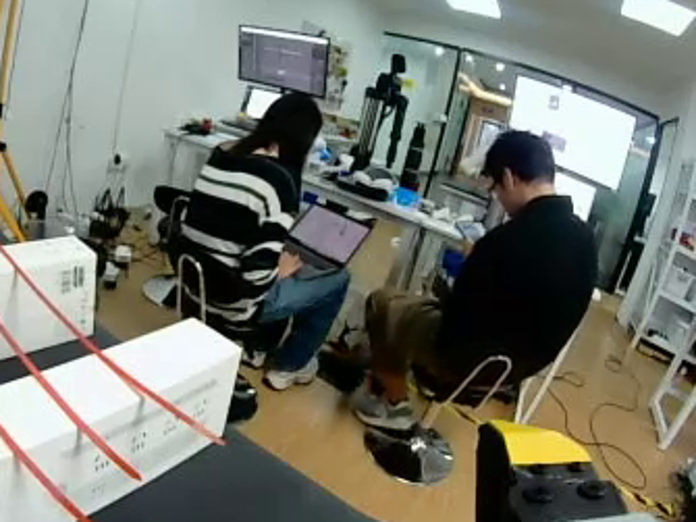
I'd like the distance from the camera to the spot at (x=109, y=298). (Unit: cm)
It's 191.7 cm away.
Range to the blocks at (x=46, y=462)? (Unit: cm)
Maybe 20.0 cm.
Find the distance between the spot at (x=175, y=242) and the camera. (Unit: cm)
121.1 cm from the camera.
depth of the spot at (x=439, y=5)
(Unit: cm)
Estimated at 444.4 cm.
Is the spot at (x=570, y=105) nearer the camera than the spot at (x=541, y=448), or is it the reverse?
Should be the spot at (x=541, y=448).
